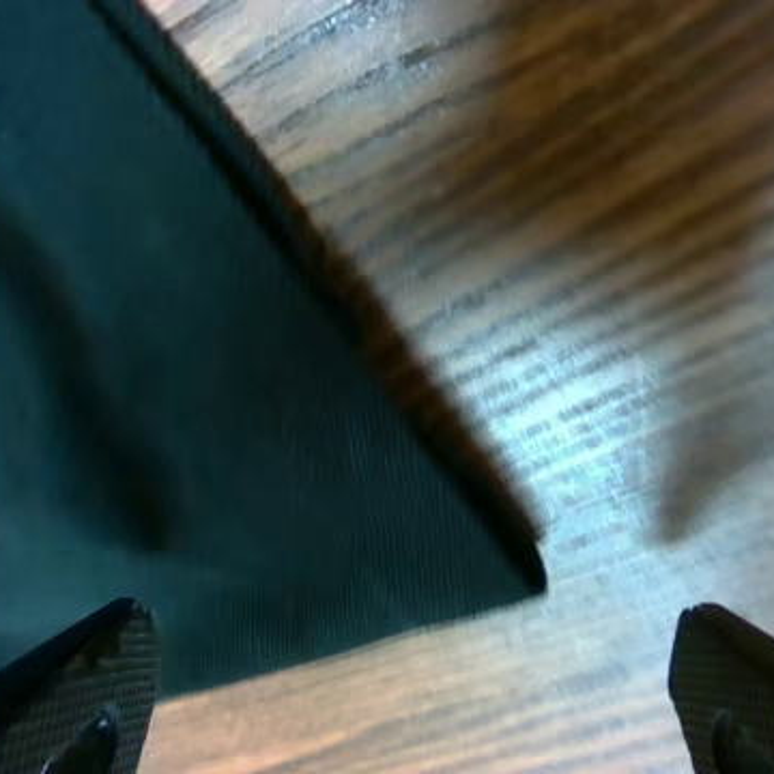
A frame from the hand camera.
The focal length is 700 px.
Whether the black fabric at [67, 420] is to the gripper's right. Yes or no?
No
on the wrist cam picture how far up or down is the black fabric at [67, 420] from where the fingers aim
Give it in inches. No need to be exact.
Up 1 inch
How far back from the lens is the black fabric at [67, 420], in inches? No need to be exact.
Approx. 4 inches
